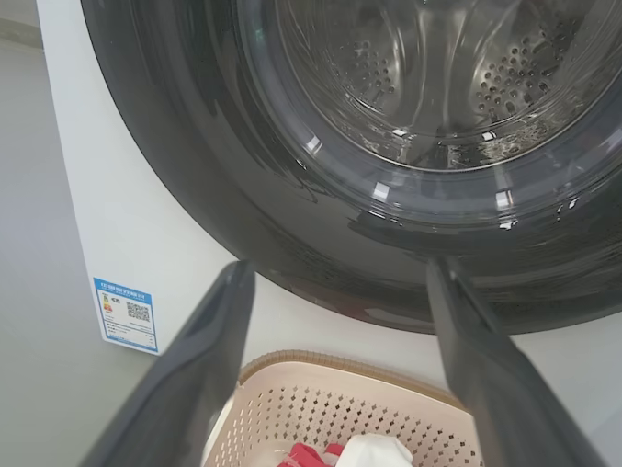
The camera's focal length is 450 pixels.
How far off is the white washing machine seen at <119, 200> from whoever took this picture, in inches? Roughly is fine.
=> About 16 inches.
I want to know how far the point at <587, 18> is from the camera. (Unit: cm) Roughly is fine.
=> I'd estimate 27 centimetres.
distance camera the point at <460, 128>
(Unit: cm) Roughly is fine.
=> The depth is 34 centimetres.
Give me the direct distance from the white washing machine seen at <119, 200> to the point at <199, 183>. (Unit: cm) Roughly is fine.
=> The distance is about 12 centimetres.
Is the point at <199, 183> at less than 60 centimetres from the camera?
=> yes
